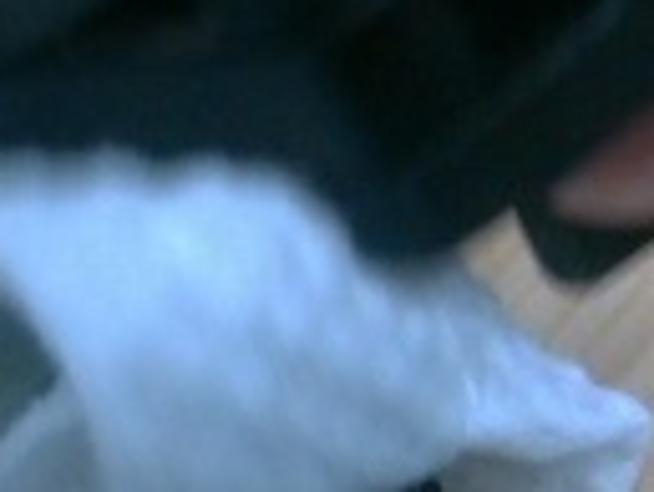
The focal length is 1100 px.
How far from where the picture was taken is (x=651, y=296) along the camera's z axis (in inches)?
8.85

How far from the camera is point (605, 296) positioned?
0.223m

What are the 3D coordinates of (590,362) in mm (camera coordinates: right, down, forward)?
(46, 22, 210)

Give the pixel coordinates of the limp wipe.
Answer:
(98, 393)

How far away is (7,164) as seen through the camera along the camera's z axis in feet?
0.226

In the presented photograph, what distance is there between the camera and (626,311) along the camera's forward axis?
0.221 m

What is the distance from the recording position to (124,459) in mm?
67

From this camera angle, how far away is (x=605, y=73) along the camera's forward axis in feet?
0.182

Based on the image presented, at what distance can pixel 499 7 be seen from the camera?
56 millimetres

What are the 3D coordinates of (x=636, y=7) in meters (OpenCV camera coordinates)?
(0.013, -0.011, 0.054)

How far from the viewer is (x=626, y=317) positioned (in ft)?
0.722
